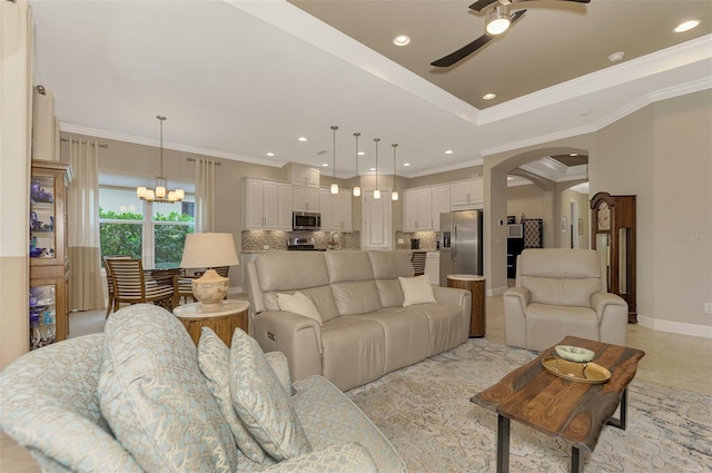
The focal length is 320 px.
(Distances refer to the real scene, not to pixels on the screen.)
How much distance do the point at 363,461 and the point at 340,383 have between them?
1559 millimetres

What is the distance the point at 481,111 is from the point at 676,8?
7.63ft

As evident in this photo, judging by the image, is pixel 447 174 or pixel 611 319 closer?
pixel 611 319

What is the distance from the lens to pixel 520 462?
166 cm

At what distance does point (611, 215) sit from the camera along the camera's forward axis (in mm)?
4434

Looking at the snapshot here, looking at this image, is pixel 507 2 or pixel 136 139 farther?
pixel 136 139

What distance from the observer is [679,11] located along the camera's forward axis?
2.79 m

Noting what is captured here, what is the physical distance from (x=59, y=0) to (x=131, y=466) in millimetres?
3255

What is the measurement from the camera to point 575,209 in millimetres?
9820

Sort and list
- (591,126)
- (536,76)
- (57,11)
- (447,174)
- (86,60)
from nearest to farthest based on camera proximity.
(57,11)
(86,60)
(536,76)
(591,126)
(447,174)

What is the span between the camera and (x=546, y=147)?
5.43 metres

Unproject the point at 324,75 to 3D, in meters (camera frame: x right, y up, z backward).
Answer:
(-0.33, 1.67, -3.34)

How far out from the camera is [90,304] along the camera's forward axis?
5016mm

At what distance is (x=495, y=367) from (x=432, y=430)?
1.18 metres

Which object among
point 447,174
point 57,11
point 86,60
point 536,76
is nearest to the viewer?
point 57,11

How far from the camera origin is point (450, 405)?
2211 millimetres

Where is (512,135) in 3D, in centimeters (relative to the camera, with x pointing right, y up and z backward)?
(262, 169, -540)

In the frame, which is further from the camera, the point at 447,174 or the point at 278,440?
the point at 447,174

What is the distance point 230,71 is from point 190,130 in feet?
7.44

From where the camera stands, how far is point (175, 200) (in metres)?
4.93

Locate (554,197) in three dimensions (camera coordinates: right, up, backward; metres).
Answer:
(5.42, 1.06, -8.82)

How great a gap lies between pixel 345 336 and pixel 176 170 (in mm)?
5120

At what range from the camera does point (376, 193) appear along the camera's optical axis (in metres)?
5.44
